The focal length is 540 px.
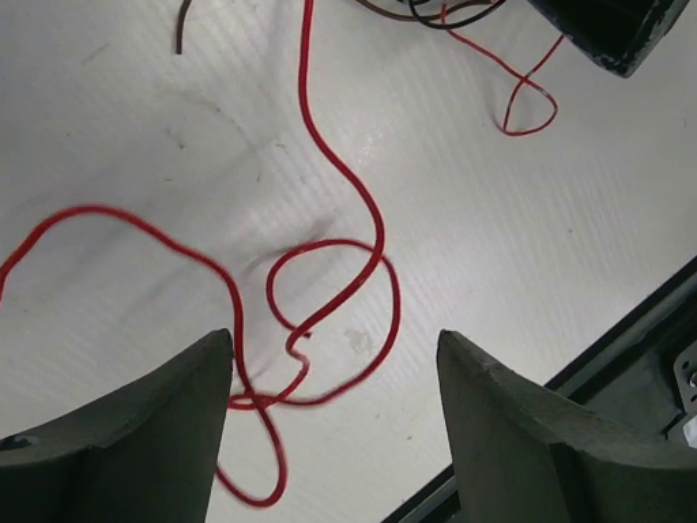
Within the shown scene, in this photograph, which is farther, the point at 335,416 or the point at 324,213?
the point at 335,416

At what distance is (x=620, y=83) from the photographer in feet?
0.802

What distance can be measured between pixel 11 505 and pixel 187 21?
147 millimetres

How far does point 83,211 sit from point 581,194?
219 mm

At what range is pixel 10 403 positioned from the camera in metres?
0.187

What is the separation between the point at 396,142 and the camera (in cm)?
21.0

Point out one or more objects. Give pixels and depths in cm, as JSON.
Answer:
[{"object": "black rail", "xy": [663, 300], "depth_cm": 32.7}]

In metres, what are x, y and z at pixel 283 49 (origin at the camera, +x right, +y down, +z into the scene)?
(-0.021, -0.069, 0.177)

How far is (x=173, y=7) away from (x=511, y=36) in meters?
0.128

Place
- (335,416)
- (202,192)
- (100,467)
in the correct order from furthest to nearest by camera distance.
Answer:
(335,416), (202,192), (100,467)

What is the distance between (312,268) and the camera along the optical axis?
217mm

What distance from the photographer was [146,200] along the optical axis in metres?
0.179

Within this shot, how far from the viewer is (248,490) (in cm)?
25.1

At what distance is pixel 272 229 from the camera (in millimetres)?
203

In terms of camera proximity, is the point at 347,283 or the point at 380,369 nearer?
the point at 347,283

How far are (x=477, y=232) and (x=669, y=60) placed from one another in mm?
120

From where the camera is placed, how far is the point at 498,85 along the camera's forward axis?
0.718 feet

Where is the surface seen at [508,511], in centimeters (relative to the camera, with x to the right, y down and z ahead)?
(2.6, 4.1, 8.6)
